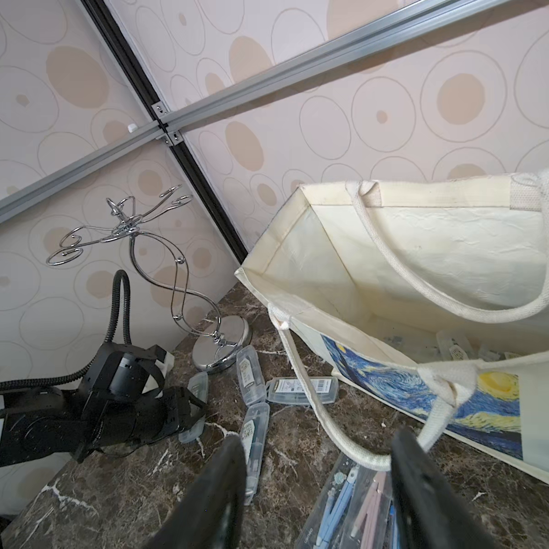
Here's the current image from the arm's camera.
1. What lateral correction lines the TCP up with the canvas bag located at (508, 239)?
It's 18.4 centimetres to the right.
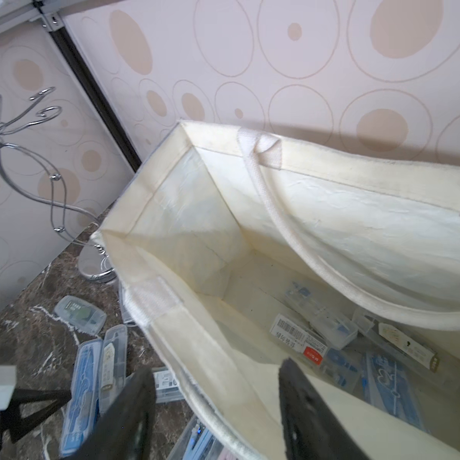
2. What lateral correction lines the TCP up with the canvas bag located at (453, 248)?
It's 17.1 centimetres to the right.
